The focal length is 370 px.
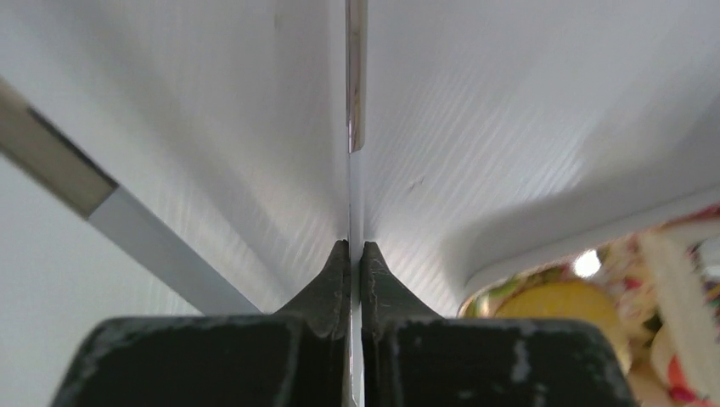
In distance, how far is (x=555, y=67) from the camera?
0.115m

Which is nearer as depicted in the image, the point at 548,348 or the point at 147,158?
the point at 548,348

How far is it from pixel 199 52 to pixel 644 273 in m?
0.196

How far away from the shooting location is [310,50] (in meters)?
0.113

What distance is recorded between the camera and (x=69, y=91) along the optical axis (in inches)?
4.76

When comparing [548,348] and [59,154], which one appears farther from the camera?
[59,154]

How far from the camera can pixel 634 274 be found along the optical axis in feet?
0.519

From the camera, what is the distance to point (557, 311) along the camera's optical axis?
0.153 metres

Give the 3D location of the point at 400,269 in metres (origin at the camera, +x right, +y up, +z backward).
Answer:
(0.017, -0.029, -0.162)

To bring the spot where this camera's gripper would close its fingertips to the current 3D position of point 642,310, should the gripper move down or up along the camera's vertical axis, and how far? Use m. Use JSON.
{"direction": "down", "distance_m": 0.032}

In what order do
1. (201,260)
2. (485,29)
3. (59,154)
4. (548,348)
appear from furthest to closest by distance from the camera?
(201,260), (59,154), (485,29), (548,348)

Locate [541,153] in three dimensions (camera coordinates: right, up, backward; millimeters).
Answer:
(65, 18, -131)

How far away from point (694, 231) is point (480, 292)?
75 mm

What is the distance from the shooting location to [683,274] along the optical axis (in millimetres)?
121

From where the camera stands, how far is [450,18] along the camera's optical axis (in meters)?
0.108

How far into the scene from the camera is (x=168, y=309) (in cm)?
17.9

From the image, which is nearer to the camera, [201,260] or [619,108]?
[619,108]

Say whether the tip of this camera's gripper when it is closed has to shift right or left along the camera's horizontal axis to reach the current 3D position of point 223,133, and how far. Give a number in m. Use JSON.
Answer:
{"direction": "left", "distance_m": 0.047}

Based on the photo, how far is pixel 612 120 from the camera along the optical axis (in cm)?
12.4

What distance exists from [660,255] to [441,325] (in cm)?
14.0

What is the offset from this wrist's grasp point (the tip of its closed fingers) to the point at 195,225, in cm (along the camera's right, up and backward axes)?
(-6.8, 0.9, -0.2)

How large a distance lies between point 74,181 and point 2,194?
37 mm

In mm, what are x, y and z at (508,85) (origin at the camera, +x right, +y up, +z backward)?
(48, 39, -118)

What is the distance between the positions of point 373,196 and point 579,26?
0.086m

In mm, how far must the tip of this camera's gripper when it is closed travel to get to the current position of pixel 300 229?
25

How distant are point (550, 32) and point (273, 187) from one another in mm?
106

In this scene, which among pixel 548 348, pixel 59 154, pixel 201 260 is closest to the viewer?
pixel 548 348
